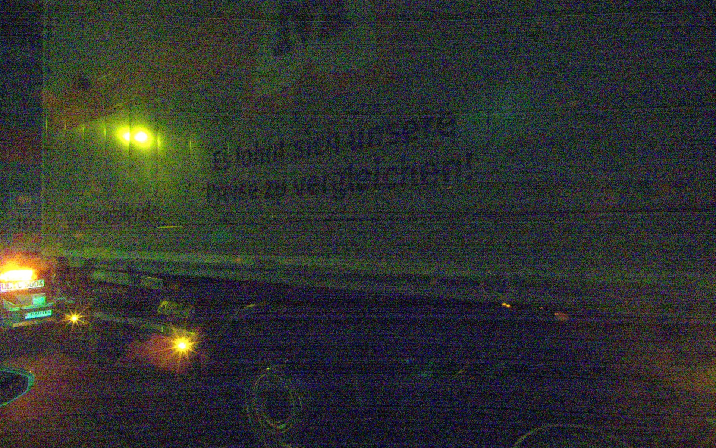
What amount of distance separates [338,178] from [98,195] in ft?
8.68

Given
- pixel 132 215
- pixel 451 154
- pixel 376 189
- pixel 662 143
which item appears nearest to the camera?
pixel 662 143

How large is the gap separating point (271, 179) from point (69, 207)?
271 centimetres

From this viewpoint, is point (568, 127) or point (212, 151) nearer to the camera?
point (568, 127)

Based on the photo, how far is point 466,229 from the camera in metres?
1.46

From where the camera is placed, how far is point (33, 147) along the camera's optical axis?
3787 mm

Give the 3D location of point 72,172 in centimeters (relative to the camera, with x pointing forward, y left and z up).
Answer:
(350, 273, 54)

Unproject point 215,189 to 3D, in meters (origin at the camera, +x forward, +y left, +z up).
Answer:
(2.30, 0.90, 0.25)

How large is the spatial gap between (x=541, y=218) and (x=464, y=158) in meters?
0.41

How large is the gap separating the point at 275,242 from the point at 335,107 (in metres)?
0.82

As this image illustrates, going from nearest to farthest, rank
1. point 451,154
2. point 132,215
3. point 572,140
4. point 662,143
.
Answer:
point 662,143 < point 572,140 < point 451,154 < point 132,215

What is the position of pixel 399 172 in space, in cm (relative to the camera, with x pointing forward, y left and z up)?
(160, -18, 25)

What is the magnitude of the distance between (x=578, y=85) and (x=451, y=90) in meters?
0.45

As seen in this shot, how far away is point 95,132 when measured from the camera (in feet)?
10.8

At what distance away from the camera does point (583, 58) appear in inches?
47.1

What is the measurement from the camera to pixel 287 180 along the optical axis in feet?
6.87

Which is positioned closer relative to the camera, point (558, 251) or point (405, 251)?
point (558, 251)

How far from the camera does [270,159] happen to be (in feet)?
6.56

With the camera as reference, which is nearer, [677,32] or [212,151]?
[677,32]

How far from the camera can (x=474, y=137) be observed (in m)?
1.56

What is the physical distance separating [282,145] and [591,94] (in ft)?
4.74

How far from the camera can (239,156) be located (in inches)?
84.7

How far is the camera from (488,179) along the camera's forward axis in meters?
1.48
